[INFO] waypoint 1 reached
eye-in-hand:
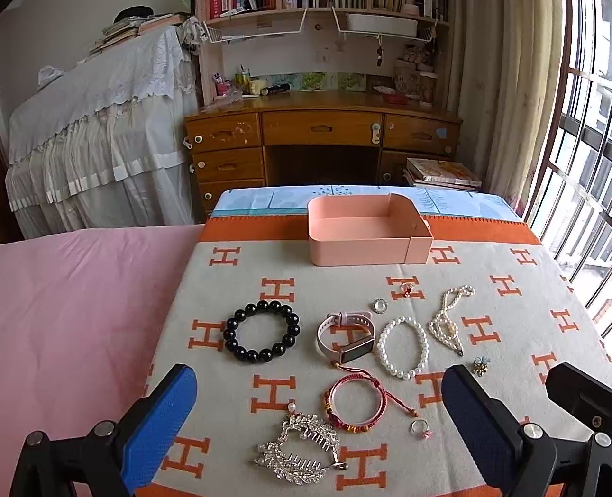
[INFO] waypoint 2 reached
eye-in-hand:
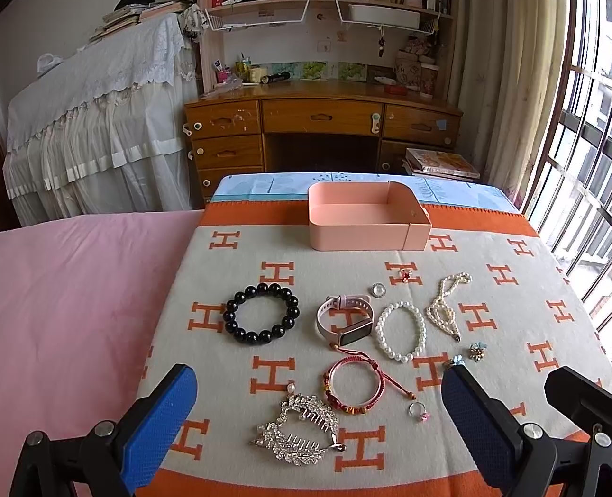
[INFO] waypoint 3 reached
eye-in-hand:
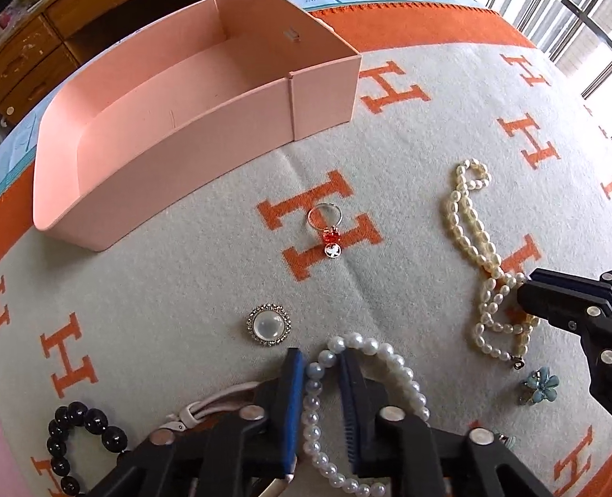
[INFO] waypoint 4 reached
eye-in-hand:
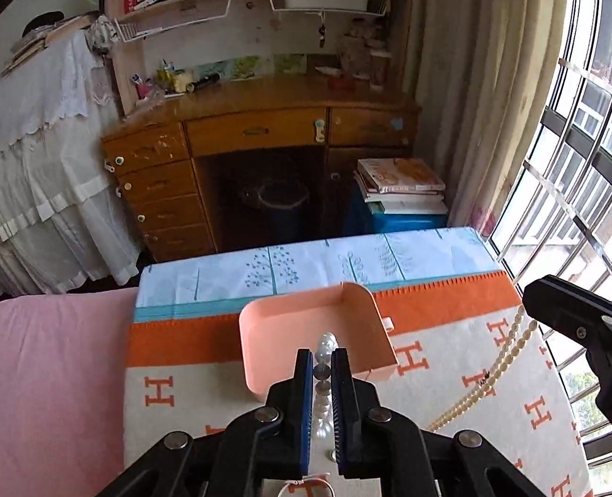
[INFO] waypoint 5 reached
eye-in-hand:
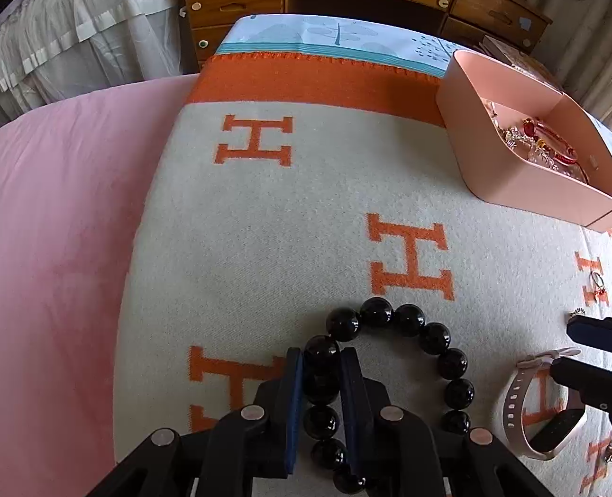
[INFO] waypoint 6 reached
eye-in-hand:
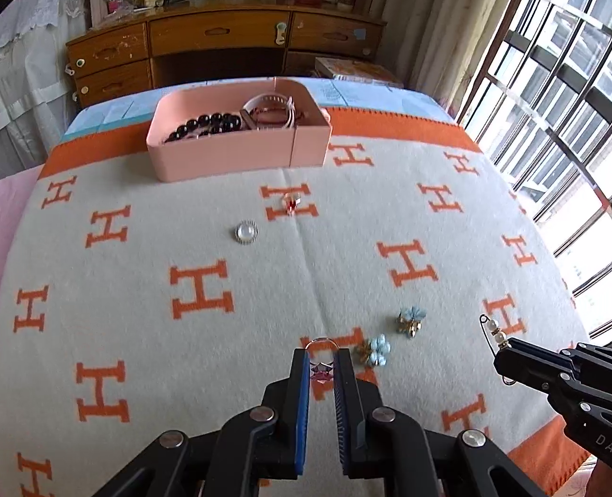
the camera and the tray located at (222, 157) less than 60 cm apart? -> yes
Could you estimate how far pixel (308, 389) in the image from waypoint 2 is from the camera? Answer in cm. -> 26.7
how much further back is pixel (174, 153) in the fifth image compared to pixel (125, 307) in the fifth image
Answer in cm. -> 3.8
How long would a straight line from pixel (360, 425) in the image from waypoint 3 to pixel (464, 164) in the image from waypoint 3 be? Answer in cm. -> 14.7
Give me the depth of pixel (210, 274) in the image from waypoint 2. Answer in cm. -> 39.7
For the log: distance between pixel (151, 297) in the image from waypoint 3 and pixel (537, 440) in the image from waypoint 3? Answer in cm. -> 23.6
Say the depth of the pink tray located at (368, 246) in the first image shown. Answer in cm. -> 39.7
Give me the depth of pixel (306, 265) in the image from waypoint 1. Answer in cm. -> 42.4
